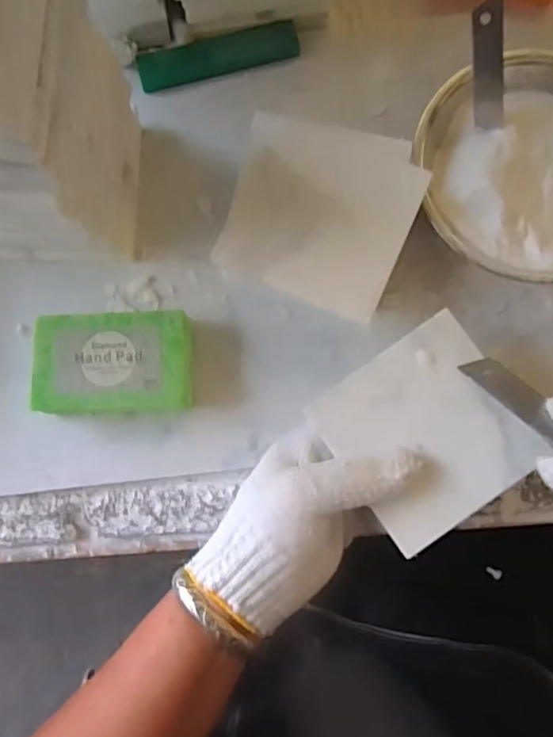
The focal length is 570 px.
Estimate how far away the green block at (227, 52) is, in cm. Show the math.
Edges: (138, 75), (297, 36)
Physical size ≈ 11.6 cm
Apparent size = √((297 - 138)² + (75 - 36)²) = 164 px
Distance from the camera = focal length × physical size / apparent size = 570 × 11.6 / 164 = 40.3 cm
